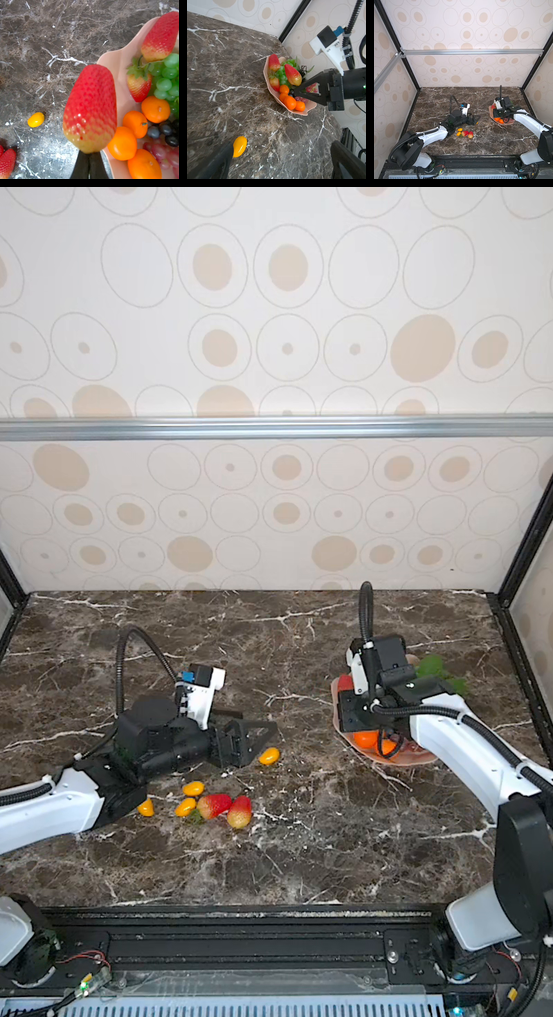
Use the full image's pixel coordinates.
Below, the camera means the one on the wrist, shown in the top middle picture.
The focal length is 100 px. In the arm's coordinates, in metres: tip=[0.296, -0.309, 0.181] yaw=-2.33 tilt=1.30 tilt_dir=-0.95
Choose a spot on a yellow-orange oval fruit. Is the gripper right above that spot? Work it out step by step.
Yellow-orange oval fruit: at (240, 146)
Going straight down, the gripper lands at: (229, 171)
Gap right in the picture ≈ 0.003 m
Gap up in the picture ≈ 0.037 m
Picture right, in the arm's axes = (cos(yaw), sin(yaw)) = (cos(-2.33), sin(-2.33)) = (-0.688, -0.725)
Picture up, in the arm's axes = (-sin(yaw), cos(yaw)) = (0.725, -0.688)
Move = gap right · picture right + gap up · picture up = 0.003 · (-0.688, -0.725) + 0.037 · (0.725, -0.688) = (0.025, -0.028) m
Target = tip + move = (0.296, -0.309) + (0.025, -0.028) = (0.321, -0.337) m
Distance to move = √(0.025² + (-0.028)²) = 0.038 m
Lined up (within 0.02 m)? 0.038 ≥ 0.02, so no
